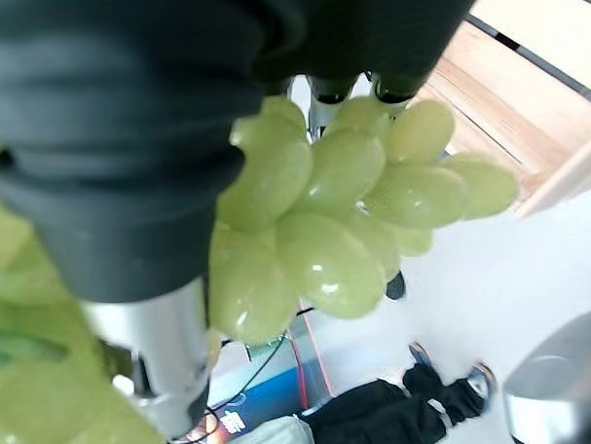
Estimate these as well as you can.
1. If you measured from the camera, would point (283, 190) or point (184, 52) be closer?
Point (184, 52) sits closer.
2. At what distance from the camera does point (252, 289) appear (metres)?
Roughly 0.080 m.
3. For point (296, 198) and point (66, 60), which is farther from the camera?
Point (296, 198) sits farther back.
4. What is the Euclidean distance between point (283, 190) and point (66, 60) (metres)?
The distance is about 0.051 m.
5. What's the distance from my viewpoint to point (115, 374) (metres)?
Estimated at 0.070 m.
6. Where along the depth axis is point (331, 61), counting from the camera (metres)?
0.078 m from the camera.
